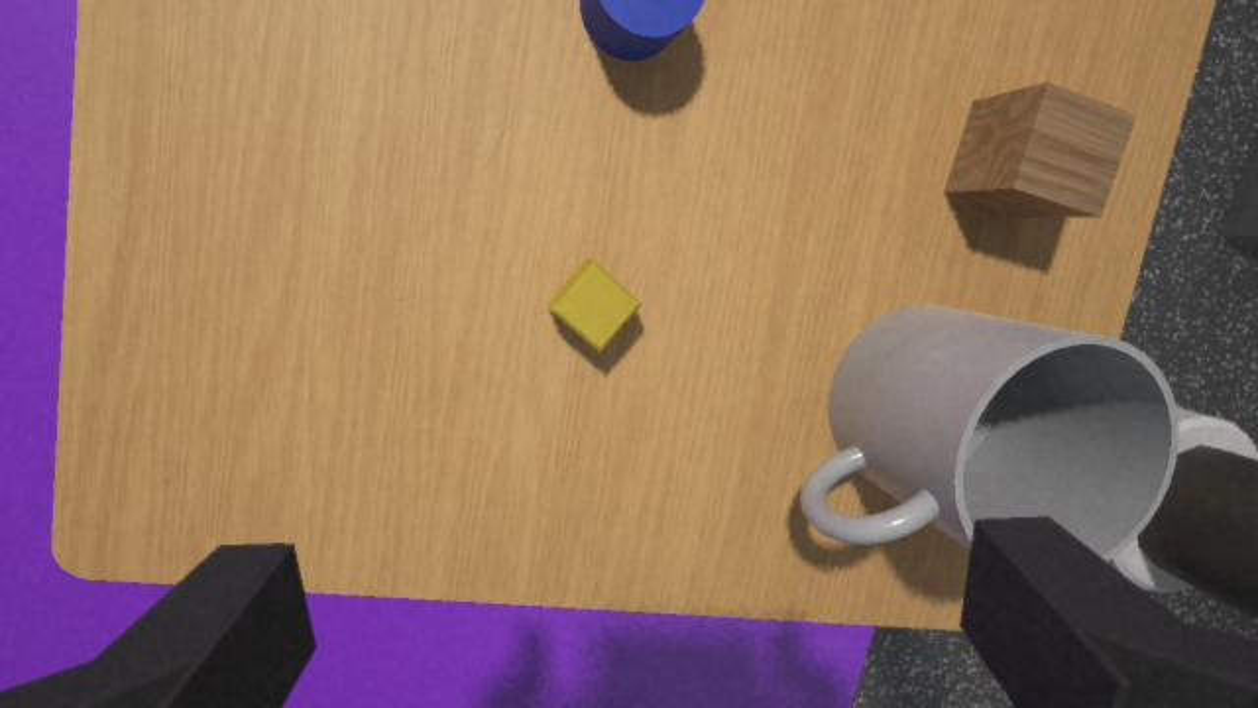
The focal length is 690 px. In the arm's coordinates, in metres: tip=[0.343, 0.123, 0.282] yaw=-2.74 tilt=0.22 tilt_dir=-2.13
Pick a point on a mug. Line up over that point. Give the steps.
Mug: pixel (1027, 445)
Going straight down, the gripper lands at: (541, 345)
Gap right in the picture ~ 0.204 m
Gap up in the picture ~ -0.053 m
Picture right, in the arm's axes = (cos(yaw), sin(yaw)) = (cos(-2.74), sin(-2.74)) = (-0.920, -0.391)
Picture up, in the arm's axes = (-sin(yaw), cos(yaw)) = (0.391, -0.920)
Move = gap right * picture right + gap up * picture up = 0.204 * (-0.920, -0.391) + (-0.053) * (0.391, -0.920) = (-0.208, -0.031) m
Goal = tip + move = (0.343, 0.123) + (-0.208, -0.031) = (0.135, 0.092) m
Distance to move = sqrt((-0.208)**2 + (-0.031)**2) = 0.210 m
Lined up before moving (within 0.02 m)? 0.210 >= 0.02, so no
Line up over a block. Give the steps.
Block: pixel (594, 303)
Going straight down, the gripper lands at: (541, 345)
Gap right in the picture ~ 0.019 m
Gap up in the picture ~ 0.019 m
Picture right, in the arm's axes = (cos(yaw), sin(yaw)) = (cos(-2.74), sin(-2.74)) = (-0.920, -0.391)
Picture up, in the arm's axes = (-sin(yaw), cos(yaw)) = (0.391, -0.920)
Move = gap right * picture right + gap up * picture up = 0.019 * (-0.920, -0.391) + 0.019 * (0.391, -0.920) = (-0.010, -0.025) m
Goal = tip + move = (0.343, 0.123) + (-0.010, -0.025) = (0.333, 0.098) m
Distance to move = sqrt((-0.010)**2 + (-0.025)**2) = 0.027 m
Lined up before moving (within 0.02 m)? 0.027 >= 0.02, so no
